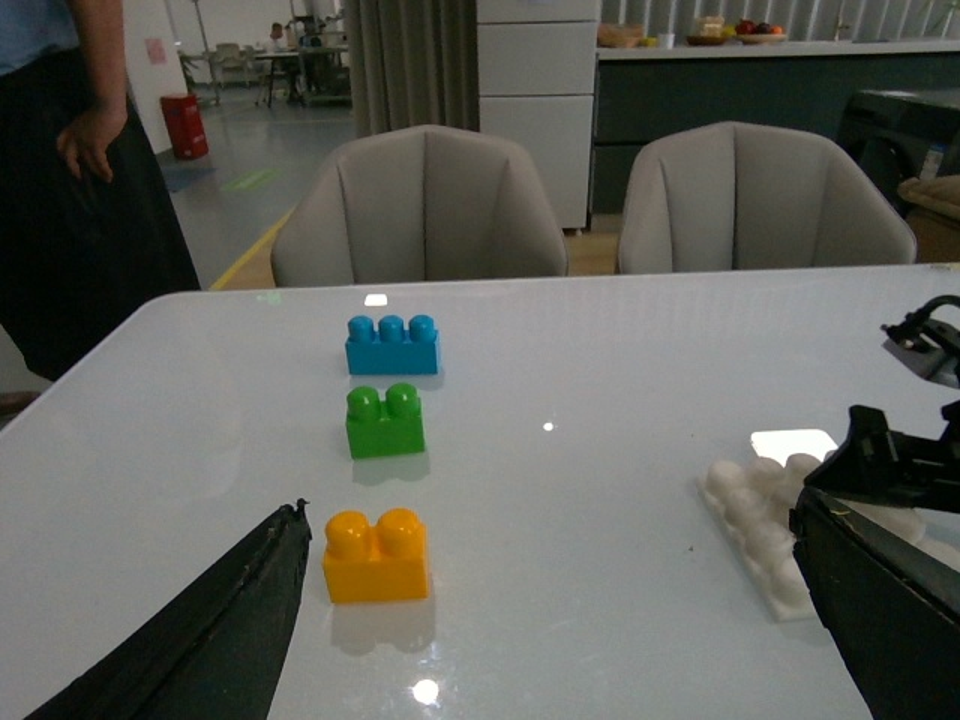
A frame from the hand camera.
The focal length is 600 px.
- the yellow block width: 6.4 cm
